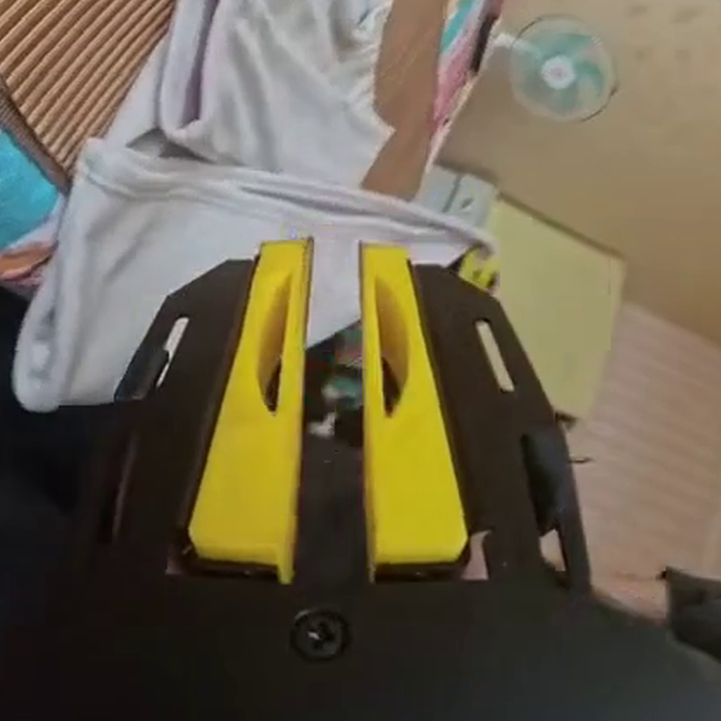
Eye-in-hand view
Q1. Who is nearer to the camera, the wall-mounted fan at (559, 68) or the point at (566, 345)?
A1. The wall-mounted fan at (559, 68), by the look of it.

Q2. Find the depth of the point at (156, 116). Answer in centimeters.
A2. I'd say 29.4 centimeters.

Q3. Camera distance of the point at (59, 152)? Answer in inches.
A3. 9.3 inches.

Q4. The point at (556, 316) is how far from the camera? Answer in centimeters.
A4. Close to 264.2 centimeters.

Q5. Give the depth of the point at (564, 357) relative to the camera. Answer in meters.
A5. The depth is 2.632 meters.

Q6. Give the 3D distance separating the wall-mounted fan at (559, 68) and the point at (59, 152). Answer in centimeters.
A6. About 169.1 centimeters apart.

